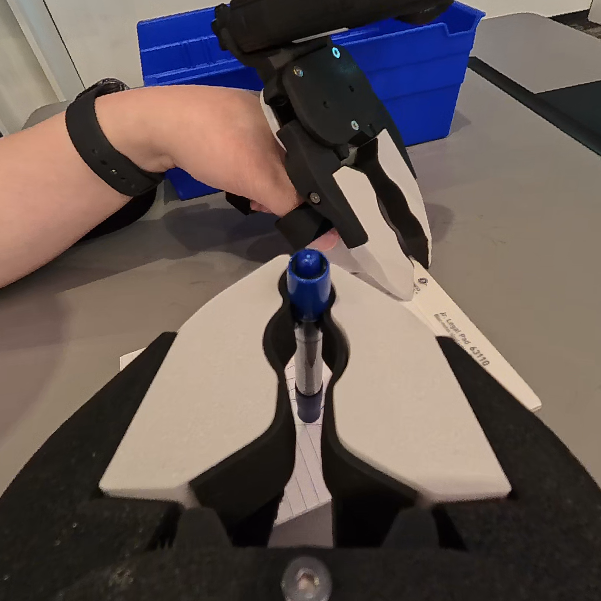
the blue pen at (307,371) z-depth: 0.136 m
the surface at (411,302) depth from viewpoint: 0.253 m
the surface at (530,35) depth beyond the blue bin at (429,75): 0.215 m
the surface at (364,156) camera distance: 0.248 m
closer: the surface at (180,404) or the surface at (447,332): the surface at (180,404)
